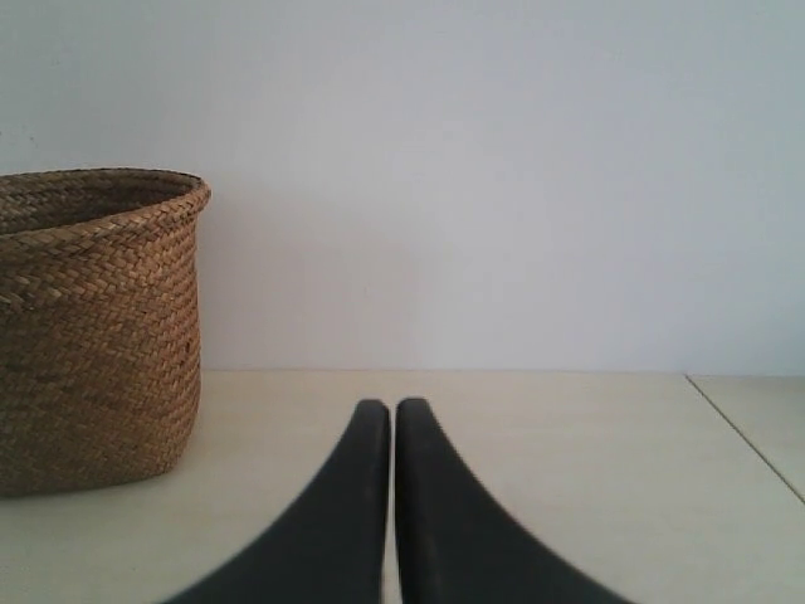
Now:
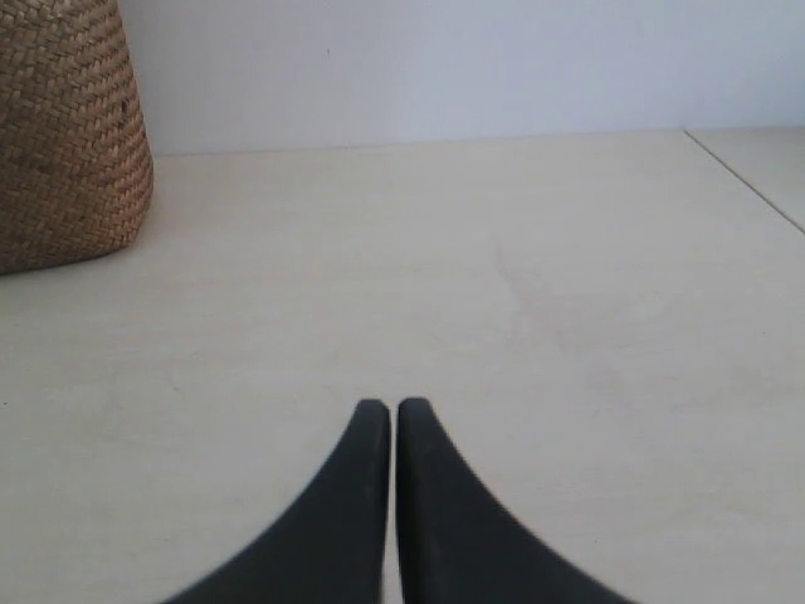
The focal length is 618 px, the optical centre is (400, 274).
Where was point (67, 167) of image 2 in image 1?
[131, 403]
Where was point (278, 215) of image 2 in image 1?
[308, 443]
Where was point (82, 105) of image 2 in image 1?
[155, 350]
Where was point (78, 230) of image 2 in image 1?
[130, 458]
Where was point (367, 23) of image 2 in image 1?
[401, 272]
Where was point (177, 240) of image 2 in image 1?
[214, 466]
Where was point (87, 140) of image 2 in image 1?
[153, 379]
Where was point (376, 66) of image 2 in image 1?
[406, 305]
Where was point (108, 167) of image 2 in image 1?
[166, 401]
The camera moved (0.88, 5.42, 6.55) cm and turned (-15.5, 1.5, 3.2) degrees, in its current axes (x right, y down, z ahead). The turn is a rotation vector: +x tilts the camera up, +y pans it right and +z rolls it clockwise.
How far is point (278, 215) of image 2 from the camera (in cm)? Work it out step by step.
Match in image 1: (308, 443)
Lens distortion: small
Corrected for the turn = (308, 443) rotated by (15.5, -1.5, -3.2) degrees = (300, 277)
Parallax in y = 277 − 215 = 62 px
Pixels from centre = 277 − 274 = 3 px
Depth = (focal length × move down − pixels from centre × move ahead) / parallax = (618 × 5.42 − 3 × 6.55) / 62 = (3349.56 − 19.65) / 62 = 3329.91 / 62 = 53.7 cm
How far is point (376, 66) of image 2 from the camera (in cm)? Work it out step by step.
Match in image 1: (406, 305)
Lens distortion: small
Corrected for the turn = (406, 305) rotated by (15.5, -1.5, -3.2) degrees = (387, 136)
Parallax in y = 136 − 66 = 70 px
Pixels from centre = 136 − 274 = -138 px
Depth = (focal length × move down − pixels from centre × move ahead) / parallax = (618 × 5.42 − (-138) × 6.55) / 70 = (3349.56 − (-903.9)) / 70 = 4253.46 / 70 = 60.8 cm
